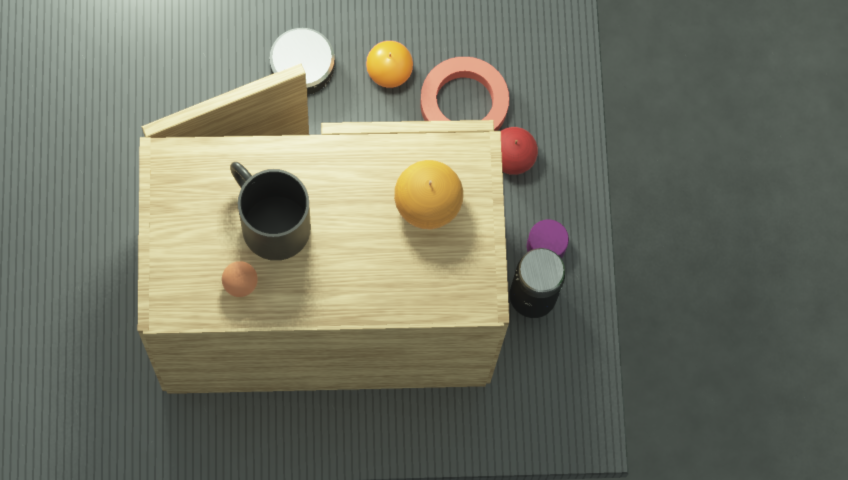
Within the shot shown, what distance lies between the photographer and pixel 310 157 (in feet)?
7.305

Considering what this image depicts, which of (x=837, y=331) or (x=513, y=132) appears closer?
(x=513, y=132)

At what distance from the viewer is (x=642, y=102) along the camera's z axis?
3.530 m

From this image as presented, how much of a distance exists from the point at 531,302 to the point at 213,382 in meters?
0.406

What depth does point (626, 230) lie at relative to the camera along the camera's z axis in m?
3.457

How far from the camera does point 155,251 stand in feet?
7.175

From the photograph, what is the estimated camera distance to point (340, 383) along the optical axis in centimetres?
242.6

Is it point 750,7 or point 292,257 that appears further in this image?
point 750,7

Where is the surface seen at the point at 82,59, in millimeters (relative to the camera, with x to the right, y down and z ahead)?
(-452, -239, 2578)

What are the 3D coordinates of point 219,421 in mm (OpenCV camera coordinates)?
(-256, 228, 2442)

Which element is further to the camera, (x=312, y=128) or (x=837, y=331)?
(x=837, y=331)

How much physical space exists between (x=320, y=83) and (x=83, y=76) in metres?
0.315

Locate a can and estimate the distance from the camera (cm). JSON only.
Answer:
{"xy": [307, 53], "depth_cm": 255.5}

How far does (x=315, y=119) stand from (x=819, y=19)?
4.494 feet

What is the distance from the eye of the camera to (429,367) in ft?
7.740

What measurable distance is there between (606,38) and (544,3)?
955 millimetres

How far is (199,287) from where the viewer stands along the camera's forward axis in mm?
2176

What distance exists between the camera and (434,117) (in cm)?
254.7
